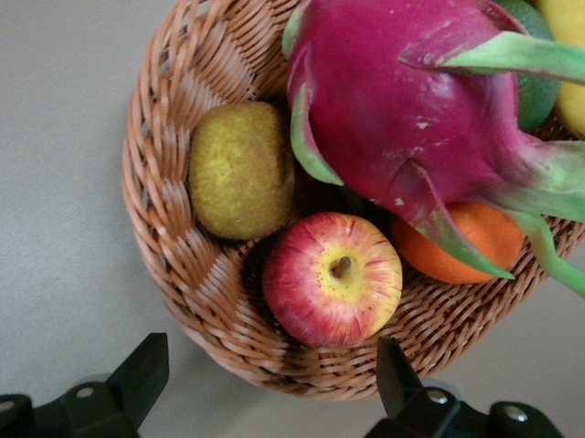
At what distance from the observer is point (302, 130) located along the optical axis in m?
0.152

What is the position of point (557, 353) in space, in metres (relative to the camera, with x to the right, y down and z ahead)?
(0.241, 0.120, 0.323)

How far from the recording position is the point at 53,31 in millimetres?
189

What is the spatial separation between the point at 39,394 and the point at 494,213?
0.279 m

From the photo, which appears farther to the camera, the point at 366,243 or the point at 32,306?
the point at 32,306

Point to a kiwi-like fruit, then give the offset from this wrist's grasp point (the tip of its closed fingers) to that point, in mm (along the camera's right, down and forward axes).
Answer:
(241,170), offset (-13, -86, -8)

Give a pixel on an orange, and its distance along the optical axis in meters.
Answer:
(489, 235), 0.189 meters

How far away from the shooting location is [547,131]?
0.245 metres

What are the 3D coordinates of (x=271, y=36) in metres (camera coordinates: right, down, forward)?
(-0.013, -0.102, 0.192)

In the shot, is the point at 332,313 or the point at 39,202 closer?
the point at 332,313

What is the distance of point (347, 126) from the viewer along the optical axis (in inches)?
5.80

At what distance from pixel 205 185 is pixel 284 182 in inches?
1.49

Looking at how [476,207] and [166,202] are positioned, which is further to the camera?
[476,207]

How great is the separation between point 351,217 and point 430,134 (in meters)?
0.058

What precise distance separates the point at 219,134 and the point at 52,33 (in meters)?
0.120

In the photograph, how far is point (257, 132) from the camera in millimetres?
160

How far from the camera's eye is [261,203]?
16.4 cm

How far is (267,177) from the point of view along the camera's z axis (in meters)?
0.162

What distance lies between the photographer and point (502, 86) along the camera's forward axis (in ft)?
0.456

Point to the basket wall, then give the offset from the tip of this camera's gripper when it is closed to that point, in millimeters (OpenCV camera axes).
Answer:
(174, 265), offset (-43, -43, -9)
